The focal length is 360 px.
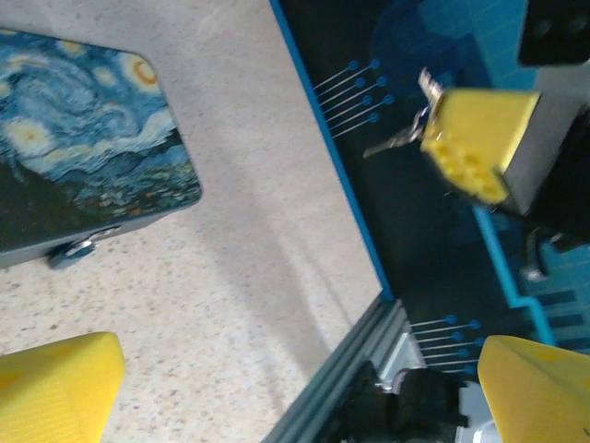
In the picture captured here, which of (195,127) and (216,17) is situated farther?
(216,17)

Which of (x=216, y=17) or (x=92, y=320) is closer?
(x=92, y=320)

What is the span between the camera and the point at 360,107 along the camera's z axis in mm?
715

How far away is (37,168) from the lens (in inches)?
7.81

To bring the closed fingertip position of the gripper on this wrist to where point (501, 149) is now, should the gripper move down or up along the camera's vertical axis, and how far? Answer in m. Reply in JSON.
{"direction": "up", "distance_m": 0.065}

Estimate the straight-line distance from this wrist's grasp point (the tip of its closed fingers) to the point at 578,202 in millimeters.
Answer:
164

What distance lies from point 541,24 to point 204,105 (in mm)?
354

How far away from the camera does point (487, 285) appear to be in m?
0.664

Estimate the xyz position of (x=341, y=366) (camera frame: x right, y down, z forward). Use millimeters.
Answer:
(66, 206, 505)

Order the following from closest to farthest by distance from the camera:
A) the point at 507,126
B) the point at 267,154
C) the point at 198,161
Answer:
the point at 507,126 < the point at 198,161 < the point at 267,154

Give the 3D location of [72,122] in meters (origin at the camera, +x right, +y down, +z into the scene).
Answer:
(-0.139, -0.062, 0.222)

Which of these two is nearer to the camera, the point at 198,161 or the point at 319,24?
the point at 198,161

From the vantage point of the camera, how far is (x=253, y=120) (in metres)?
0.525

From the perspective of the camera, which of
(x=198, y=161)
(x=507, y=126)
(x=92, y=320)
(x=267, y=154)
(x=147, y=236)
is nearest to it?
(x=507, y=126)

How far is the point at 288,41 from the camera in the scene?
2.413ft

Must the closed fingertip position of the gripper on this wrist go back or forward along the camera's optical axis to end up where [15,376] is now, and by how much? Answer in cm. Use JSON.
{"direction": "back", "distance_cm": 2.4}

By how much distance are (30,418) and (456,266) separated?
0.717 meters

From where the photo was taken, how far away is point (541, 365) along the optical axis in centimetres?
7.2

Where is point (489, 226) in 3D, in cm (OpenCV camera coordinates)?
(35.0, 1.0, 63.9)

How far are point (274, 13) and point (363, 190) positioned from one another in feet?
1.287

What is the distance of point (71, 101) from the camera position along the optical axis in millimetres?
226

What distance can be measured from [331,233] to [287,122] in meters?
0.200

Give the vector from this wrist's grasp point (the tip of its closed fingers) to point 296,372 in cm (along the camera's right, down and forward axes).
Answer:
(0.0, 14.8, 33.8)

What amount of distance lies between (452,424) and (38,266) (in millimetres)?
416

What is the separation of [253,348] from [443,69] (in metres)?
0.562

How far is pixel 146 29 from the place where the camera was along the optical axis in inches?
15.92

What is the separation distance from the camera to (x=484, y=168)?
16.7cm
